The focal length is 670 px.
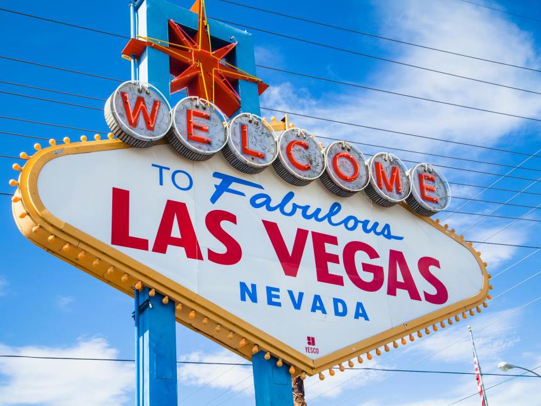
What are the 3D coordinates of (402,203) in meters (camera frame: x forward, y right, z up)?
(15.20, 2.97, -0.02)

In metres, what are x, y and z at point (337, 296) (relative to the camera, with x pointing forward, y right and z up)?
(12.81, 1.28, -1.78)

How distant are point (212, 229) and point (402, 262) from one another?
4539 millimetres

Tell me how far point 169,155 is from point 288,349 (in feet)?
13.3

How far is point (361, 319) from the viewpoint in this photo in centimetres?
1283

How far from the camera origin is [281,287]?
39.9 feet

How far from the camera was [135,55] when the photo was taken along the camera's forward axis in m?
14.2

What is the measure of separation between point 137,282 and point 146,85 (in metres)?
3.73

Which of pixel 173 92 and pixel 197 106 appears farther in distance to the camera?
pixel 173 92

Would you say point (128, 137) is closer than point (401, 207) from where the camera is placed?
Yes

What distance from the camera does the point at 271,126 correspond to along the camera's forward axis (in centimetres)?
1400

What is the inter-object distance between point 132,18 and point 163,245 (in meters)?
6.19

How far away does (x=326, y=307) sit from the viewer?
1251cm

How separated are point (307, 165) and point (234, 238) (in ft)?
8.34

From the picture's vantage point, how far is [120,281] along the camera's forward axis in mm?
10853

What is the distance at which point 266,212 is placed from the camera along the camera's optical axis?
508 inches

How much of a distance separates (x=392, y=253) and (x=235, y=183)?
3810 millimetres

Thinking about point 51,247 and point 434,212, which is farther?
point 434,212

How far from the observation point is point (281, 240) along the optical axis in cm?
1271

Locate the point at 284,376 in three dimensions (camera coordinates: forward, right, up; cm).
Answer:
(1160, 24, -299)

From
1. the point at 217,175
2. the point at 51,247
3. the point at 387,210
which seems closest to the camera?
the point at 51,247

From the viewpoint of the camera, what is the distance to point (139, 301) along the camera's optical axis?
1086cm

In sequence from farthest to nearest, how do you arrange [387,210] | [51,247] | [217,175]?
[387,210] > [217,175] > [51,247]
